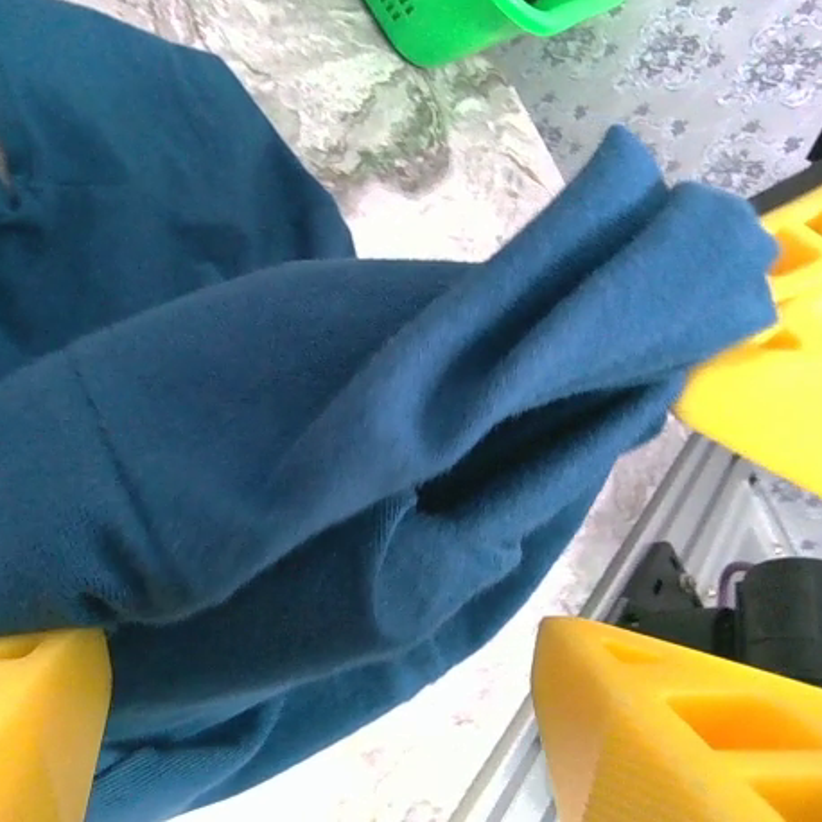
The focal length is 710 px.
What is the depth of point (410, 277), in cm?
10.9
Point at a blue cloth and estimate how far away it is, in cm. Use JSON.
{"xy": [56, 399], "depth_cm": 10.2}
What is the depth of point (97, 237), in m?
0.291
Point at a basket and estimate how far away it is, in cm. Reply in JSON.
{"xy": [442, 9], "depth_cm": 45.4}
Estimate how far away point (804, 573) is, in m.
0.366
